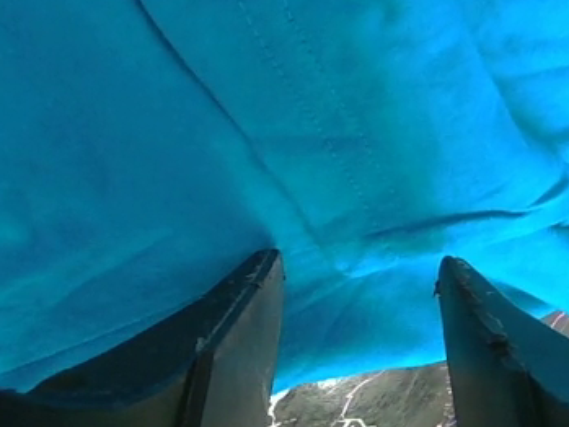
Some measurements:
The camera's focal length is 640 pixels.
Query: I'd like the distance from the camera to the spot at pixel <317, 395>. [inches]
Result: About 9.0 in.
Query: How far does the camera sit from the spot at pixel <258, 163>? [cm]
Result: About 13.0 cm.
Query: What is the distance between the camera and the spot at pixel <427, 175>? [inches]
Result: About 5.5 in.
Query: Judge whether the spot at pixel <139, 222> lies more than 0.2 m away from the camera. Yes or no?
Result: No.
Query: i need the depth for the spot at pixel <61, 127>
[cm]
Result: About 10.8 cm.
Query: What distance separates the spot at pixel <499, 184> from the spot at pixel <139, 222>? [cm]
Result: About 8.2 cm.
